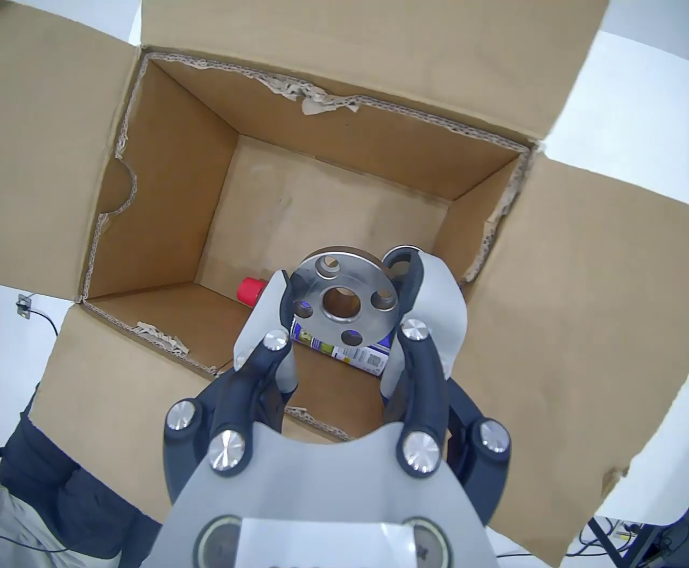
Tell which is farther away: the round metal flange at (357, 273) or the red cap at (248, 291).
the red cap
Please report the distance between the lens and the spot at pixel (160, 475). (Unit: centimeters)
about 21 cm
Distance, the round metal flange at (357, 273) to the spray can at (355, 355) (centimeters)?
about 16 cm
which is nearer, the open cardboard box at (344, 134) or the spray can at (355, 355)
the open cardboard box
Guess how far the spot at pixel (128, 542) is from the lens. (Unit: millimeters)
about 546 mm
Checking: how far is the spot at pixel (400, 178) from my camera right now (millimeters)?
about 285 mm
